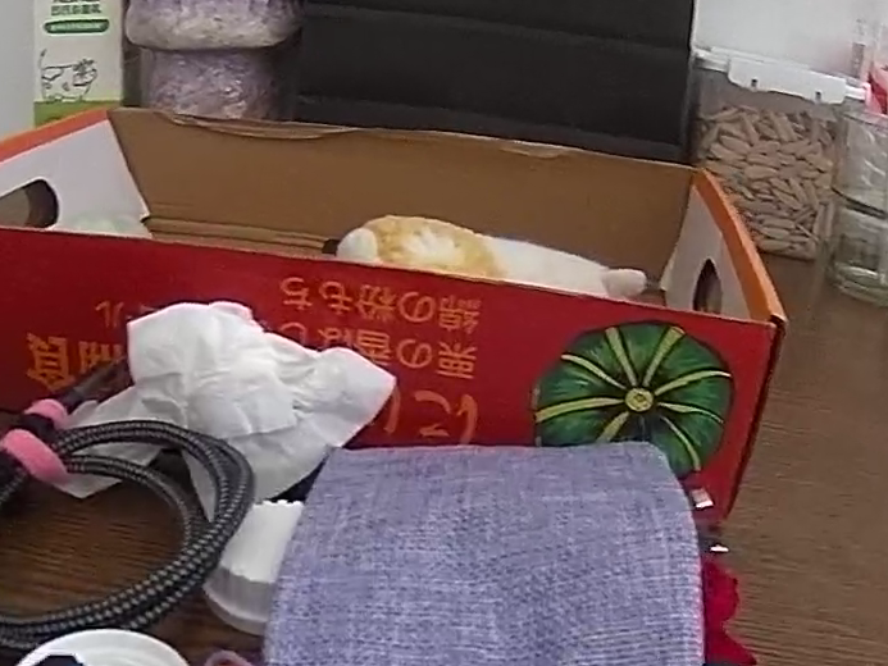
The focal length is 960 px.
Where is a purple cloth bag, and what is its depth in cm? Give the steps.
Position in the image: (483, 630)
Edge pixels: (262, 661), (704, 655)
Size in pixels = √((704 − 262)² + (661 − 655)²) = 442 px
True size ≈ 9.3 cm
Distance = focal length × true size / size in pixels = 960 × 9.3 / 442 = 20.2 cm
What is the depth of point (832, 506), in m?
0.309
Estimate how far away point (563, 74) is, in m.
0.566
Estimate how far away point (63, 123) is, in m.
0.457
